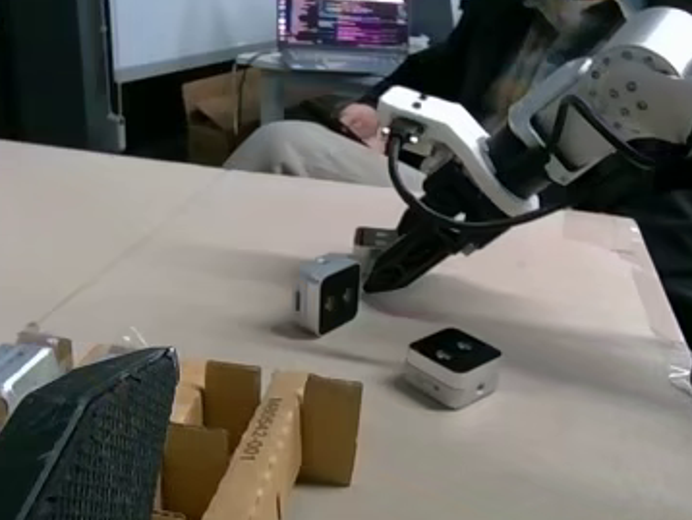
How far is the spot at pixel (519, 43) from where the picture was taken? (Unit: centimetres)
106.8cm
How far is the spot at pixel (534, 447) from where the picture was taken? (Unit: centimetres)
34.8cm
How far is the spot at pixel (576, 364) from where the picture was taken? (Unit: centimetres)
42.3cm
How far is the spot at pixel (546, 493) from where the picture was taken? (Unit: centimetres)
31.6cm
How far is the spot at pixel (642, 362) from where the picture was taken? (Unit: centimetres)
42.9cm
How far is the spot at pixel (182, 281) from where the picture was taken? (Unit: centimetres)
51.6cm
